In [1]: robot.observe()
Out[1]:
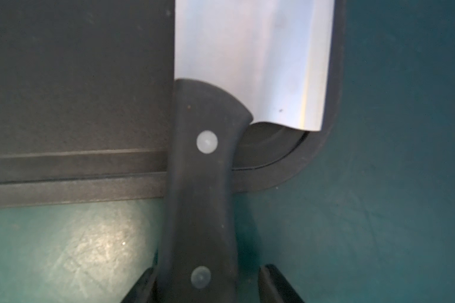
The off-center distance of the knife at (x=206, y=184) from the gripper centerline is 4mm left.
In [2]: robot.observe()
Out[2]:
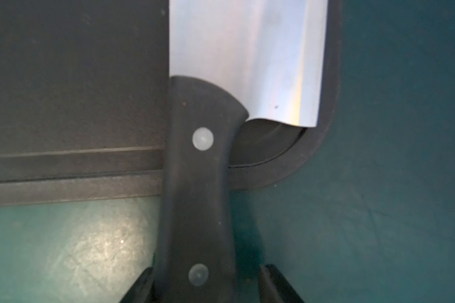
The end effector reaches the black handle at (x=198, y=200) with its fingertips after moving 7mm left, 46mm up and 1mm forward.
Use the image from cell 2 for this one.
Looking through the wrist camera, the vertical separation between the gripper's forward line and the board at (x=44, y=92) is 79mm up.
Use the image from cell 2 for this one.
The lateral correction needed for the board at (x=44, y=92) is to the left.
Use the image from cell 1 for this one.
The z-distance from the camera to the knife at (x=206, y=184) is 72mm.
